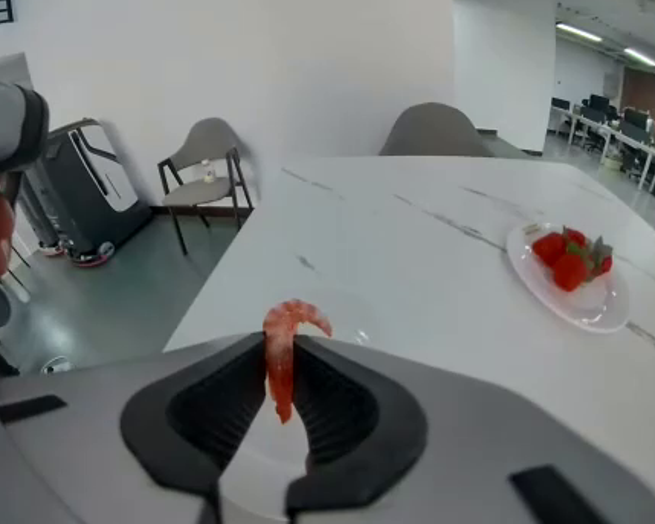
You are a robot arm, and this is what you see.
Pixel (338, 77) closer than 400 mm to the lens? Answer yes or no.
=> no
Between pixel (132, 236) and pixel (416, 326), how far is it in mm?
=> 2250 mm
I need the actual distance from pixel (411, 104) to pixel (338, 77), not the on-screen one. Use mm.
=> 407 mm
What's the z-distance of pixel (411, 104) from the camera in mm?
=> 1018 mm
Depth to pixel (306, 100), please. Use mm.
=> 1074 mm
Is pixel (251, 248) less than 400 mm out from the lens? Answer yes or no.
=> yes
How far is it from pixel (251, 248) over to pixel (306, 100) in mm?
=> 1189 mm
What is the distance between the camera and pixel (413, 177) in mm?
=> 373 mm
